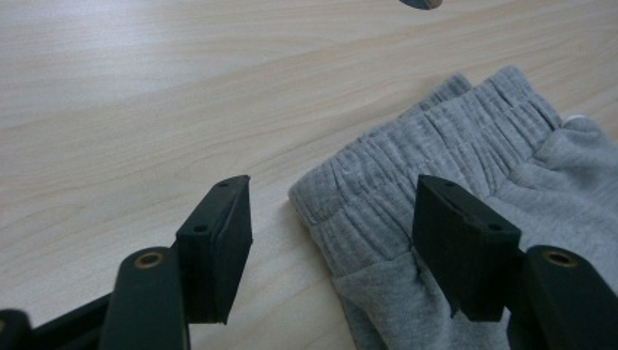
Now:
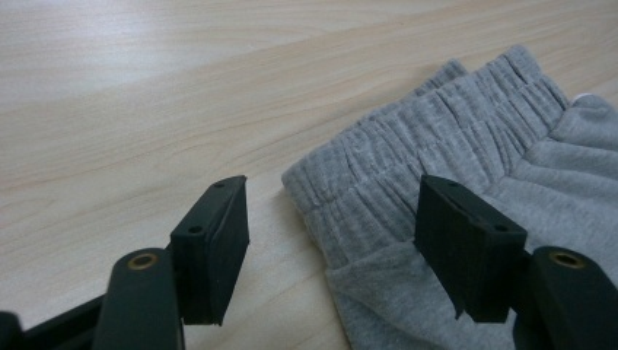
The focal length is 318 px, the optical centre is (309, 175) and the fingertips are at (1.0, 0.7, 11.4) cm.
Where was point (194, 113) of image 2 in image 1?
[211, 122]
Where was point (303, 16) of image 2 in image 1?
[313, 27]
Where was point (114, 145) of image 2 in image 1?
[137, 153]
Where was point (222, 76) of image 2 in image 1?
[237, 86]
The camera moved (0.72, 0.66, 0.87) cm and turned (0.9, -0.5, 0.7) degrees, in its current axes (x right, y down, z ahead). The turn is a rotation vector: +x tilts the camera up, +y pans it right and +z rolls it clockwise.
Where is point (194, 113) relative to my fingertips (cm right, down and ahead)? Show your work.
Same point in image 1: (211, 122)
Lens distortion: small
With the camera's turn undone = (211, 122) rotated by (-0.9, 0.5, -0.7) degrees = (214, 128)
Disparity in x = 214 - 194 = 20 px
Pixels from centre = 214 - 309 = -95 px
Depth = (focal length · move right - pixels from centre · move ahead) / disparity = (318 · 0.72 - (-95) · 0.87) / 20 = (228.96 - (-82.65)) / 20 = 311.61 / 20 = 15.6 cm
Right of the camera = (x - centre x) · depth / focal length = (194 - 309) · 15.6 / 318 = -5.6 cm
Down from the camera = (y - centre y) · depth / focal length = (113 - 175) · 15.6 / 318 = -3.0 cm
Offset = (right, down, depth) - fingertips = (-5.6, -3.0, 15.6) - (1.0, 0.7, 11.4) = (-6.6, -3.7, 4.2) cm
Is that point where the fingertips would close? no
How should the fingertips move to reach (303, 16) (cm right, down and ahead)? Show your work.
Same point in image 1: (313, 27)
Lens distortion: small
With the camera's turn undone = (313, 27) rotated by (-0.9, 0.5, -0.7) degrees = (314, 33)
Disparity in y = 33 - 16 = 17 px
Pixels from centre = 33 - 175 = -142 px
Depth = (focal length · move down - pixels from centre · move ahead) / disparity = (318 · 0.66 - (-142) · 0.87) / 17 = (209.88 - (-123.54)) / 17 = 333.42 / 17 = 19.6 cm
Right of the camera = (x - centre x) · depth / focal length = (303 - 309) · 19.6 / 318 = -0.4 cm
Down from the camera = (y - centre y) · depth / focal length = (16 - 175) · 19.6 / 318 = -9.8 cm
Offset = (right, down, depth) - fingertips = (-0.4, -9.8, 19.6) - (1.0, 0.7, 11.4) = (-1.4, -10.5, 8.2) cm
Is that point where the fingertips would close? no
